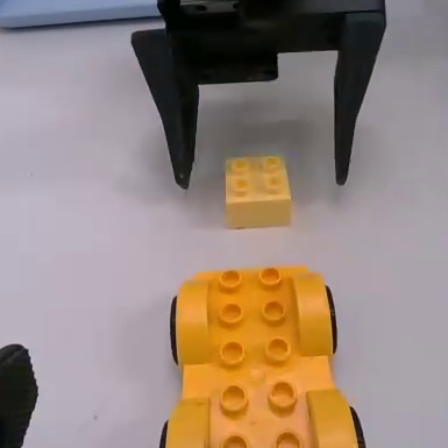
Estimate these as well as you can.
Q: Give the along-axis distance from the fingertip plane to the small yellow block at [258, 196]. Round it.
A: Estimated 13 cm.
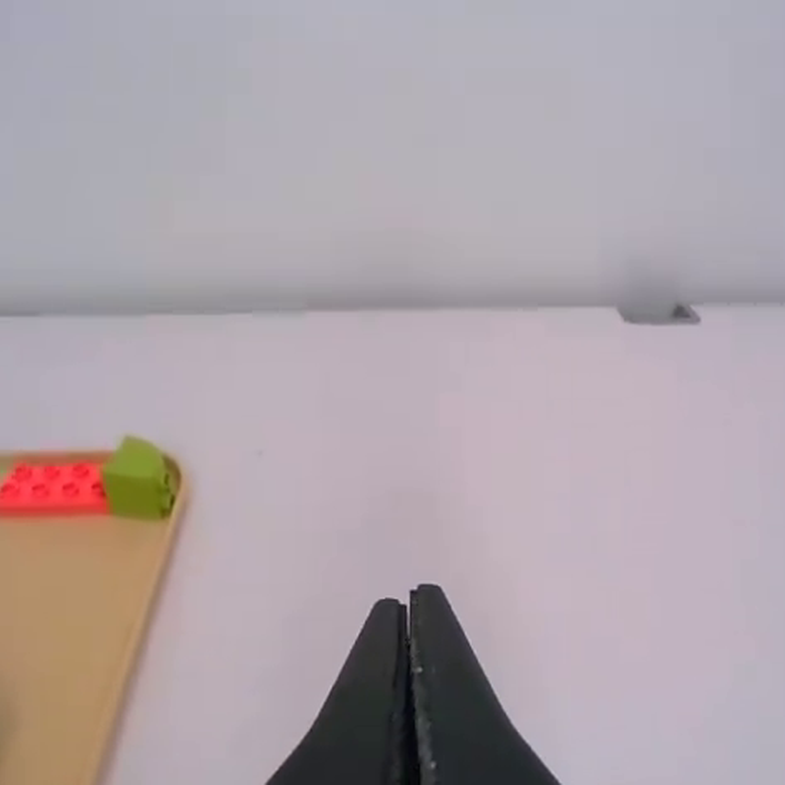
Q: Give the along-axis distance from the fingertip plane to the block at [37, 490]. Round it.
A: Estimated 23 cm.
